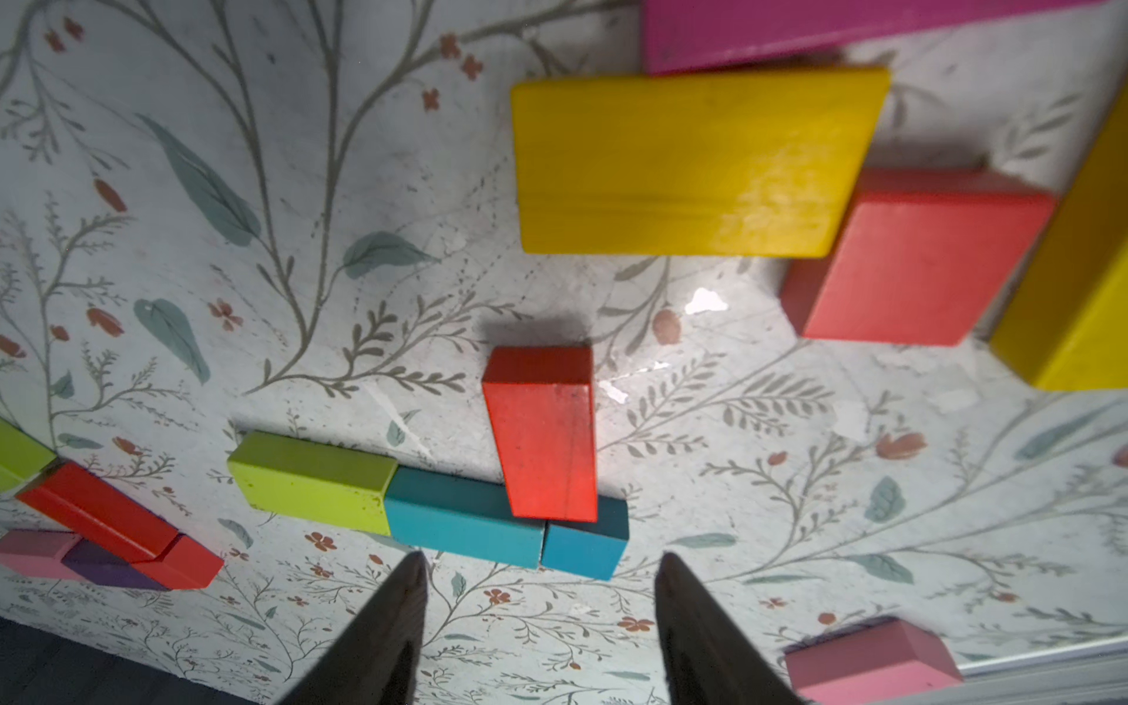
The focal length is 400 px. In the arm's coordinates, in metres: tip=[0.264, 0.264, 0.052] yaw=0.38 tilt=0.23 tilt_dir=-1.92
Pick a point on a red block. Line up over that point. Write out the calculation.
Red block: at (543, 432)
Where the gripper would land: (566, 456)
Offset right in the picture ≈ -0.007 m
Offset up in the picture ≈ 0.008 m
Picture right, in the arm's axes = (cos(yaw), sin(yaw)) = (cos(0.38), sin(0.38)) = (0.929, 0.371)
Picture up, in the arm's axes = (-sin(yaw), cos(yaw)) = (-0.371, 0.929)
Move = offset right · picture right + offset up · picture up = -0.007 · (0.929, 0.371) + 0.008 · (-0.371, 0.929) = (-0.009, 0.005) m
New position = tip + move = (0.264, 0.264) + (-0.009, 0.005) = (0.255, 0.269) m
Length of the move = √((-0.009)² + 0.005²) = 0.010 m
Already lined up (within 0.02 m)? 0.010 < 0.02, so yes
